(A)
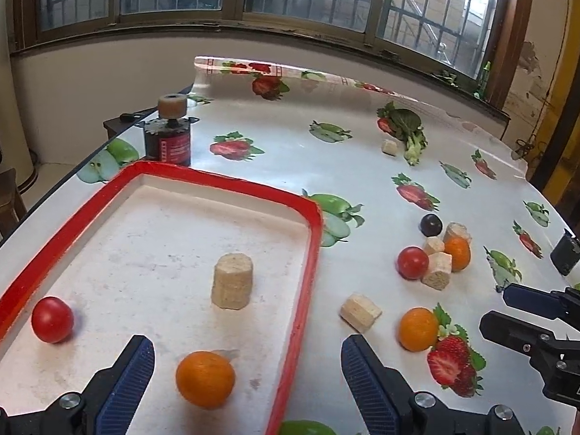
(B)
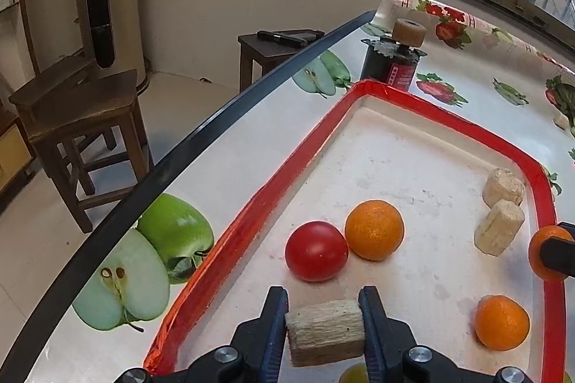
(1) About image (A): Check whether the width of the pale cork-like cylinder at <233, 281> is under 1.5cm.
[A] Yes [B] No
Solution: [B] No
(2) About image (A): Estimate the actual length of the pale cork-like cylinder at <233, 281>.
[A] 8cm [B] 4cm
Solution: [B] 4cm
